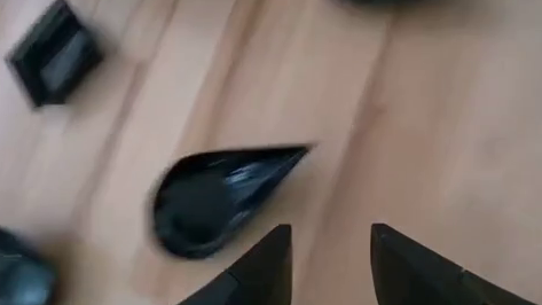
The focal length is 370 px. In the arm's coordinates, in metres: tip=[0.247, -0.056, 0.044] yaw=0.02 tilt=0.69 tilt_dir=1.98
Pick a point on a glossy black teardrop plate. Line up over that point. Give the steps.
Glossy black teardrop plate: pixel (217, 186)
Going straight down, the gripper lands at: (362, 258)
Offset right in the picture: about -0.067 m
Offset up in the picture: about 0.034 m
Picture right, in the arm's axes = (cos(yaw), sin(yaw)) = (cos(0.02), sin(0.02)) = (1.000, 0.020)
Picture up, in the arm's axes = (-sin(yaw), cos(yaw)) = (-0.020, 1.000)
Move = offset right * picture right + offset up * picture up = -0.067 * (1.000, 0.020) + 0.034 * (-0.020, 1.000) = (-0.068, 0.033) m
Target = tip + move = (0.247, -0.056) + (-0.068, 0.033) = (0.179, -0.023) m
Distance to move = sqrt((-0.068)^2 + 0.033^2) = 0.076 m
Already lined up (within 0.02 m)? 0.076 >= 0.02, so no
